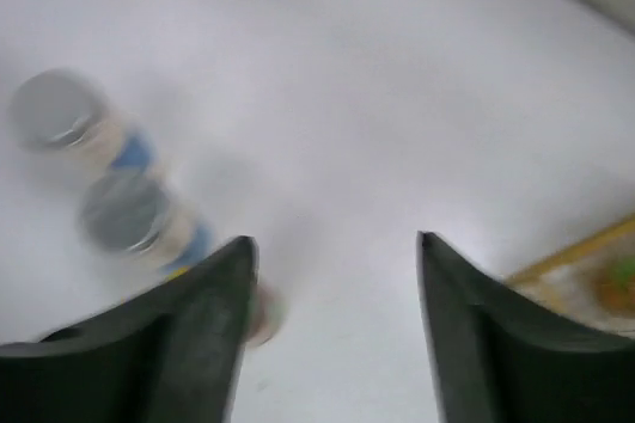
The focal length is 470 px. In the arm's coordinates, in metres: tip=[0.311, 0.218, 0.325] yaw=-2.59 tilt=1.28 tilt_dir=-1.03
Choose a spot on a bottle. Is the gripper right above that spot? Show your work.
Bottle: at (59, 114)
Spot straight below the gripper: (341, 336)
Gap right in the image ≈ -0.202 m
Gap up in the image ≈ 0.137 m
Image right, in the arm's axes = (cos(yaw), sin(yaw)) = (cos(-2.59), sin(-2.59)) = (-0.852, -0.524)
Image up, in the arm's axes = (-sin(yaw), cos(yaw)) = (0.524, -0.852)
Move = gap right × image right + gap up × image up = -0.202 × (-0.852, -0.524) + 0.137 × (0.524, -0.852) = (0.244, -0.011) m
New position = tip + move = (0.311, 0.218) + (0.244, -0.011) = (0.555, 0.207) m
Distance to move = √(0.244² + (-0.011)²) = 0.244 m
Lined up (within 0.02 m)? 0.244 ≥ 0.02, so no
